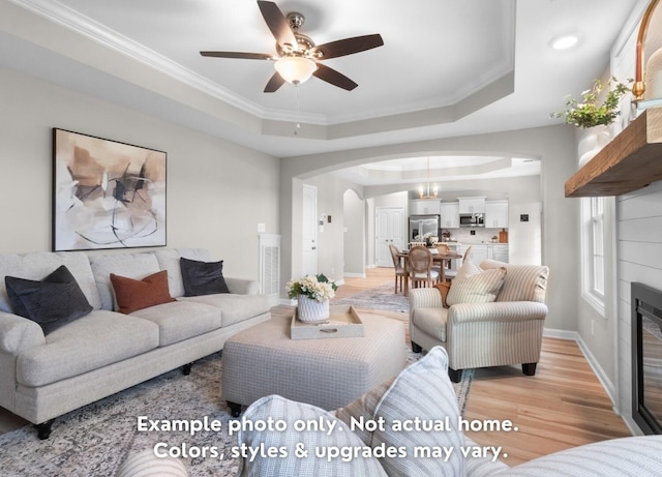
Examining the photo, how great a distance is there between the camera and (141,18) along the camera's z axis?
257 cm

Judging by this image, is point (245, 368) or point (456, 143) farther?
point (456, 143)

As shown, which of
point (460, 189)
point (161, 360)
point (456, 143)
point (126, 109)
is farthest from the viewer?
point (460, 189)

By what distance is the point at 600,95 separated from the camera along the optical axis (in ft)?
9.54

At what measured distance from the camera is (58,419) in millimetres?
2221

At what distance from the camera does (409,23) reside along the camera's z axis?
263 centimetres

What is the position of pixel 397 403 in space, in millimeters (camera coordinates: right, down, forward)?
(129, 317, 679)

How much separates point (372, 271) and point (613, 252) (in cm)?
810

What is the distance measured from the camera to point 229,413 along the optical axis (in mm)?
2316

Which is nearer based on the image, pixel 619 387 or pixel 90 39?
pixel 619 387

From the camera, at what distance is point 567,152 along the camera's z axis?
3.93 metres

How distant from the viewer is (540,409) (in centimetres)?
236

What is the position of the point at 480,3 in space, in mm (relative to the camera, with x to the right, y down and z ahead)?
(1012, -1590, 2385)

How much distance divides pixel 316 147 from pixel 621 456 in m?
4.96

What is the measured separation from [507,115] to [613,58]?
138 centimetres

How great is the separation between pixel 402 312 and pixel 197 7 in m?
4.27

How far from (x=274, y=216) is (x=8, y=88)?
3.57m

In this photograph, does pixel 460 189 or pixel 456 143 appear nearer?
pixel 456 143

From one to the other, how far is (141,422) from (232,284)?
184cm

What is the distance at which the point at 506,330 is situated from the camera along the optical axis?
111 inches

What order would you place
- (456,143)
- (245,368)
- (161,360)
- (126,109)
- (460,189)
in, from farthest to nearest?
(460,189), (456,143), (126,109), (161,360), (245,368)

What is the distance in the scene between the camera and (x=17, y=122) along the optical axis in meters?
2.77

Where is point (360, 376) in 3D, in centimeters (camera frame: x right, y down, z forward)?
(16, 76, 194)
